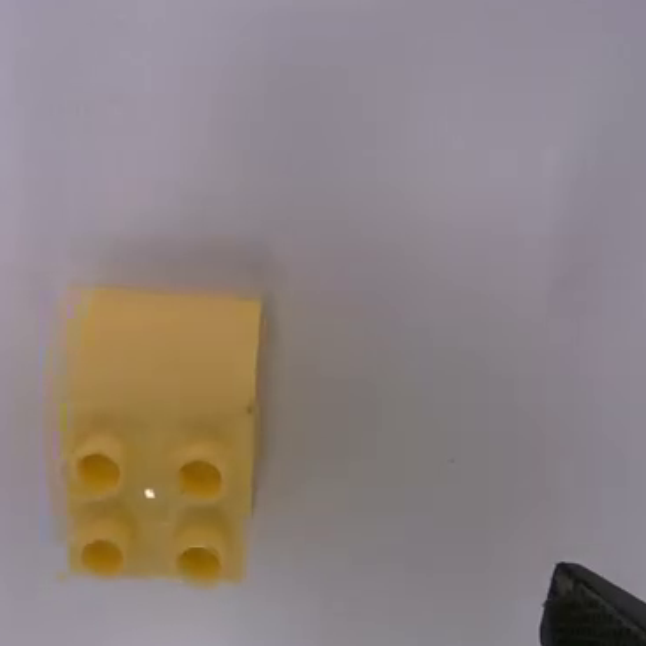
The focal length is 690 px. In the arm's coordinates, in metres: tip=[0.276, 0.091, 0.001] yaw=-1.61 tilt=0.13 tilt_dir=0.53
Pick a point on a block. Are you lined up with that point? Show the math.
Block: at (159, 435)
Going straight down, the gripper lands at: (251, 530)
Gap right in the picture ≈ -0.015 m
Gap up in the picture ≈ 0.016 m
Picture right, in the arm's axes = (cos(yaw), sin(yaw)) = (cos(-1.61), sin(-1.61)) = (-0.039, -0.999)
Picture up, in the arm's axes = (-sin(yaw), cos(yaw)) = (0.999, -0.039)
Move = gap right · picture right + gap up · picture up = -0.015 · (-0.039, -0.999) + 0.016 · (0.999, -0.039) = (0.017, 0.014) m
Target = tip + move = (0.276, 0.091) + (0.017, 0.014) = (0.293, 0.105) m
Distance to move = √(0.017² + 0.014²) = 0.022 m
Lined up (within 0.02 m)? 0.022 ≥ 0.02, so no
